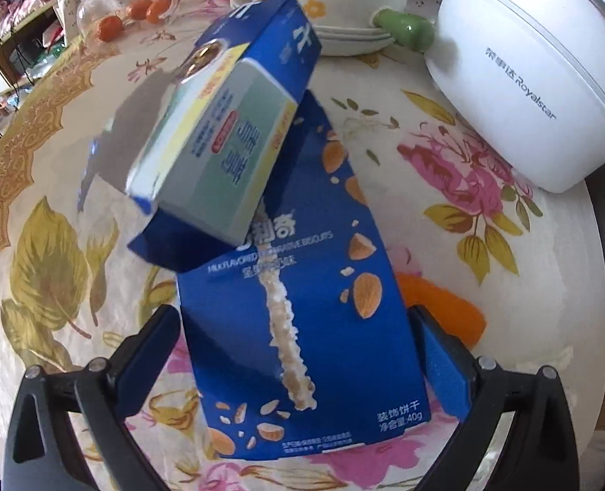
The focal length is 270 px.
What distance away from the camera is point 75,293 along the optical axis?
11.8 cm

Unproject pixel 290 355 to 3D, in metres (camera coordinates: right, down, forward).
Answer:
(-0.004, 0.043, 0.097)

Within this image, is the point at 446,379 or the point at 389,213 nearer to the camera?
the point at 446,379

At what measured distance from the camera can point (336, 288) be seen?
102 millimetres

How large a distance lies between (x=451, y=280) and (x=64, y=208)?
0.859 ft

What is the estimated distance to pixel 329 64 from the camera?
187 mm

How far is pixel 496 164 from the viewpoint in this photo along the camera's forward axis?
171mm

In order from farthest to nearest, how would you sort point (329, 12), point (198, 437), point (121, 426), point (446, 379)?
1. point (329, 12)
2. point (198, 437)
3. point (446, 379)
4. point (121, 426)

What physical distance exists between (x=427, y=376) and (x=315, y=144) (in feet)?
0.374

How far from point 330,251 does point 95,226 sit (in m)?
0.146

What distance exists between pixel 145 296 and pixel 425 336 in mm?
135

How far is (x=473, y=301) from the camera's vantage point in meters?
0.134

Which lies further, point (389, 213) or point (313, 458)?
point (389, 213)

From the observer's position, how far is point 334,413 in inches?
3.43

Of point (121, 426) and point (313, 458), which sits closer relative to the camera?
point (121, 426)

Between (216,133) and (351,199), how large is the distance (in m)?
0.061

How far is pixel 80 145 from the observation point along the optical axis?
0.493ft

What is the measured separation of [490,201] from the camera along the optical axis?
15.8cm

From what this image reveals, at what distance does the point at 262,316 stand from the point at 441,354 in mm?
69

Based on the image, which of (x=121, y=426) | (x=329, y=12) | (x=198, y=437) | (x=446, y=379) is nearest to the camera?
(x=121, y=426)

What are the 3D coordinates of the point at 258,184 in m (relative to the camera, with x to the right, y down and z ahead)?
(-0.017, -0.024, 0.101)

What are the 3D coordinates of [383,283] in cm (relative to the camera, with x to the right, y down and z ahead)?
(3.1, 1.5, 9.9)

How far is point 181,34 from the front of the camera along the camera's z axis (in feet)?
0.663
